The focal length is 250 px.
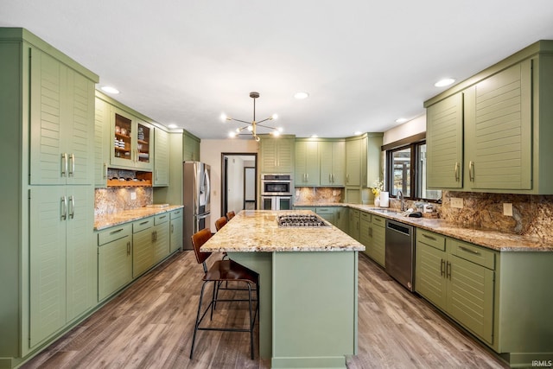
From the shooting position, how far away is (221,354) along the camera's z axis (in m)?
1.92

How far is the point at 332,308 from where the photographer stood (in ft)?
5.84

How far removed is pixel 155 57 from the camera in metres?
2.08

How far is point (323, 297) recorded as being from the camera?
1.78 meters

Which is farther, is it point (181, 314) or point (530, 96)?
point (181, 314)

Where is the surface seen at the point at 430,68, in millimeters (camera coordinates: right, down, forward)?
(1426, -1071, 2271)

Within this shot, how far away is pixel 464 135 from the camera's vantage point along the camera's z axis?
8.34ft

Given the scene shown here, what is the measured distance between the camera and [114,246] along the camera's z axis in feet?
9.12

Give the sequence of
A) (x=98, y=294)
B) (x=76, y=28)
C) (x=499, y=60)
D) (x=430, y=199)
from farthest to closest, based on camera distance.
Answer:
(x=430, y=199), (x=98, y=294), (x=499, y=60), (x=76, y=28)

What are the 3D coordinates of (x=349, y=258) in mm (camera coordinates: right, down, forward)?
(533, 542, 1792)

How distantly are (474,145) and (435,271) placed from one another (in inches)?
52.0

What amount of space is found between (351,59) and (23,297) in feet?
10.2

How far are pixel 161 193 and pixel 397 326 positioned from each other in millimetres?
4327

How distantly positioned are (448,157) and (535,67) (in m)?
1.05

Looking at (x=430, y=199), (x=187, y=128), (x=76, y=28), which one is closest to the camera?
(x=76, y=28)

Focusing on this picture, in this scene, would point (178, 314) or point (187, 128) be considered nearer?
point (178, 314)

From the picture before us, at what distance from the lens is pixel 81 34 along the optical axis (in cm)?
178

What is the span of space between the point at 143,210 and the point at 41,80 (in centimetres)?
233

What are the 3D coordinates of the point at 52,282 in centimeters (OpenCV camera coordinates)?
(-181, 79, 198)

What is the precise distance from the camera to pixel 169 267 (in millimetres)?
3879

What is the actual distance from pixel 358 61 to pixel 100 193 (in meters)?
3.53

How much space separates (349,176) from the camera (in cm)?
545

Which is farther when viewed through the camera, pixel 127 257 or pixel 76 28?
pixel 127 257
